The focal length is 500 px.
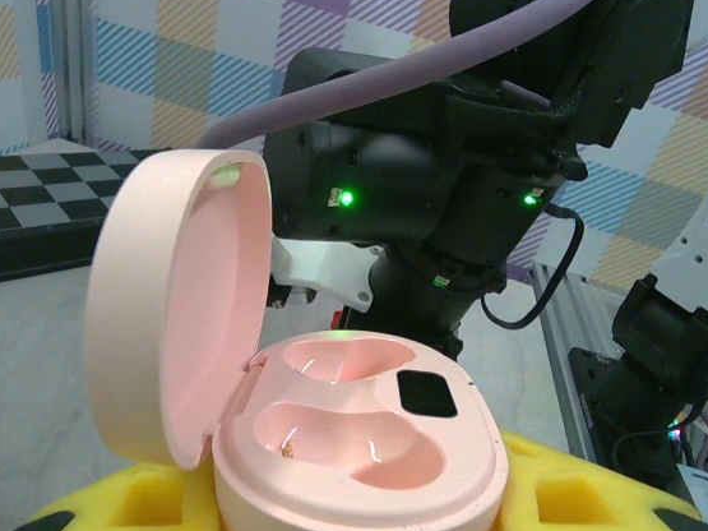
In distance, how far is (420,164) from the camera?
7.19 inches

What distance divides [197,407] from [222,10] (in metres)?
0.719

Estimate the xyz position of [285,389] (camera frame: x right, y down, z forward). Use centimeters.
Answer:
(-1.1, 2.0, 8.1)

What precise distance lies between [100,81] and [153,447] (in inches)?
32.90

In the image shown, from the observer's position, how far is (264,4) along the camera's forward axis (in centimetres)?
66.4

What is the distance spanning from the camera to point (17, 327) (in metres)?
0.395

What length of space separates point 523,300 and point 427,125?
499 millimetres

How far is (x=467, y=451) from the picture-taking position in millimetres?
70

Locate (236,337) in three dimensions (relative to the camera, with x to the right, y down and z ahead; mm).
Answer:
(-24, 15, 104)

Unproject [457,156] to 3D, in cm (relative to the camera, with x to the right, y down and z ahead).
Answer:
(3.9, -4.1, 18.9)

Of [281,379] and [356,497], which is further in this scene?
[281,379]

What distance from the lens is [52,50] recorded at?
0.708 m

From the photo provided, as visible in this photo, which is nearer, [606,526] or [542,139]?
[606,526]

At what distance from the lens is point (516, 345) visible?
0.542 meters

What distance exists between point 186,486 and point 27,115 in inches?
31.49

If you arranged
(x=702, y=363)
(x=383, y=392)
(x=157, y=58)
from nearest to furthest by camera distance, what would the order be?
(x=383, y=392), (x=702, y=363), (x=157, y=58)

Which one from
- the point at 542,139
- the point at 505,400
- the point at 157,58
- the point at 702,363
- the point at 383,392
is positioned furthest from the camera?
the point at 157,58

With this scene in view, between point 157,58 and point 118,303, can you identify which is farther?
point 157,58

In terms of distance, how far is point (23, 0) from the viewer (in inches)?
25.22

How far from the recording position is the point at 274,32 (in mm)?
678

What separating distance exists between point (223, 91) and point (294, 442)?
0.732m

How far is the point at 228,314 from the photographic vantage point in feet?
0.339

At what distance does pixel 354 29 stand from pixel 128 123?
38.1 centimetres
